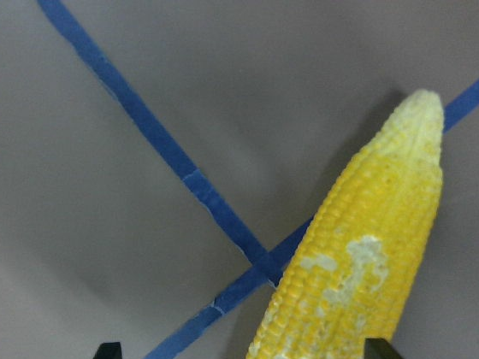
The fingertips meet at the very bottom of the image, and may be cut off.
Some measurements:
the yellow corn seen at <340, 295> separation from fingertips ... 46 millimeters
